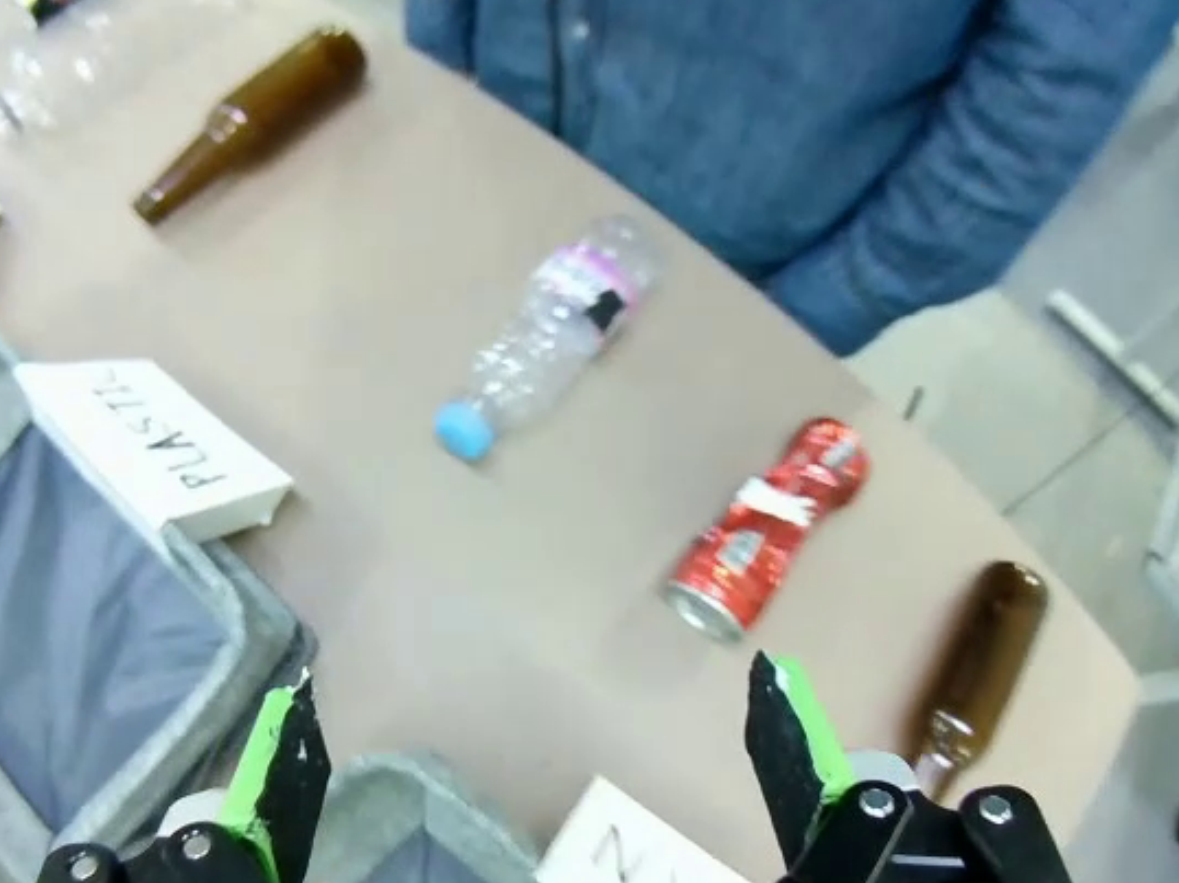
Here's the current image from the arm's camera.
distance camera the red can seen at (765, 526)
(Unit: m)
0.40 m.
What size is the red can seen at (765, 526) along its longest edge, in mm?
138 mm.
